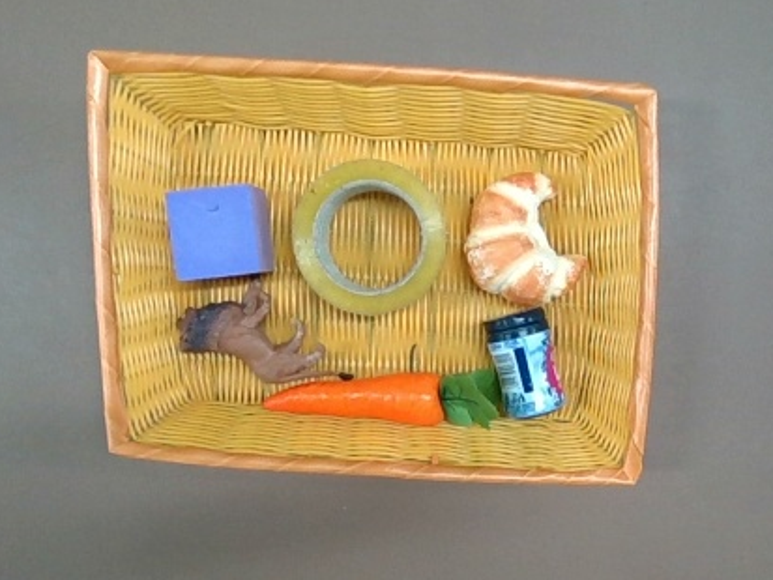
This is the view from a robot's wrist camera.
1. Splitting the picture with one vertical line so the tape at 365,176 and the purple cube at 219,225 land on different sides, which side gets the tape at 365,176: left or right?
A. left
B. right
B. right
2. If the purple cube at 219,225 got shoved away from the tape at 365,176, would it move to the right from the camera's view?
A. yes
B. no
B. no
